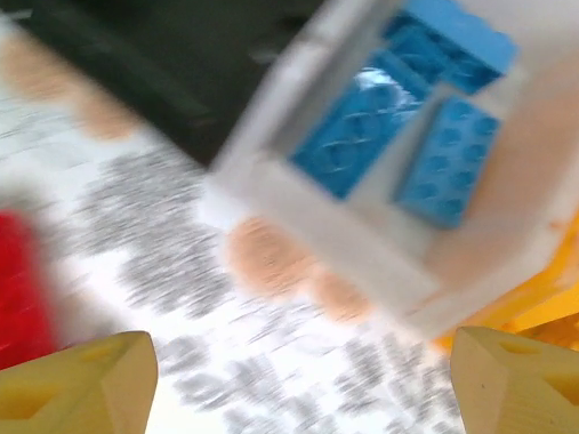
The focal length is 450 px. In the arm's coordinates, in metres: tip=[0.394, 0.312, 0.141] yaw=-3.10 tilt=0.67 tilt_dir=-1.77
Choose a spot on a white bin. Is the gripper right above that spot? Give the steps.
White bin: at (324, 233)
Spot straight below the gripper: (254, 309)
Offset right in the picture ≈ 0.026 m
Offset up in the picture ≈ 0.033 m
Picture right, in the arm's axes = (cos(yaw), sin(yaw)) = (cos(-3.10), sin(-3.10)) = (-0.999, -0.042)
Picture up, in the arm's axes = (-sin(yaw), cos(yaw)) = (0.042, -0.999)
Move = offset right × picture right + offset up × picture up = 0.026 × (-0.999, -0.042) + 0.033 × (0.042, -0.999) = (-0.025, -0.034) m
New position = tip + move = (0.394, 0.312) + (-0.025, -0.034) = (0.369, 0.278) m
Distance to move = √((-0.025)² + (-0.034)²) = 0.042 m
Lined up (within 0.02 m)? 0.042 ≥ 0.02, so no
